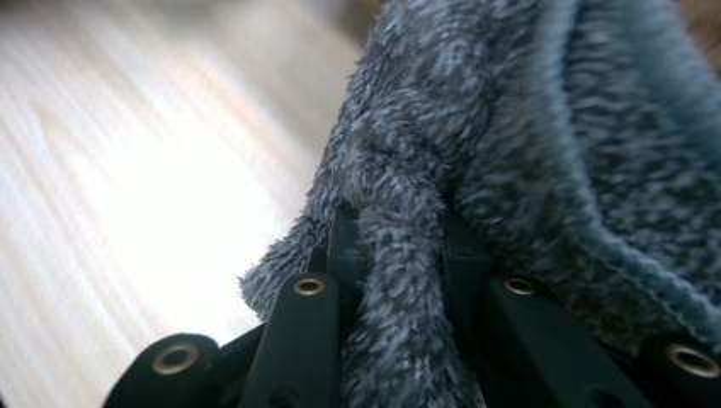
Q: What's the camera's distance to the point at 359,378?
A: 2.6 inches.
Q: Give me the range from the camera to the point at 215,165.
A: It's about 6.1 inches away.
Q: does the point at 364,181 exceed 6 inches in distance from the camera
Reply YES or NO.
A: NO
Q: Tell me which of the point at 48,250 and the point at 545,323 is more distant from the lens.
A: The point at 48,250.
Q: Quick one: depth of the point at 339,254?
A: I'd say 3.0 inches.
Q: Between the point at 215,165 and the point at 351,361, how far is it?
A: About 4.5 inches apart.
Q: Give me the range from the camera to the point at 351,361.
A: The camera is 2.7 inches from the point at 351,361.
